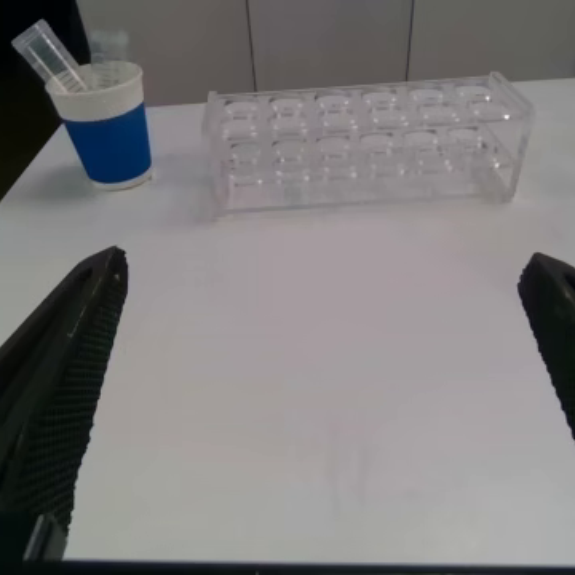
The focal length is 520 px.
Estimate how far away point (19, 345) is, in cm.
8.4
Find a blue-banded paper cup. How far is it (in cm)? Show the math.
Pixel: (101, 114)
Edges: (96, 89), (124, 188)
Size in the image = √((124 - 96)² + (188 - 89)²) = 103 px
True size ≈ 8.8 cm
Distance from the camera = focal length × true size / size in the image = 520 × 8.8 / 103 = 44.4 cm
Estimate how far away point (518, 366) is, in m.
0.281
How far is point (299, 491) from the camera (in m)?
0.236
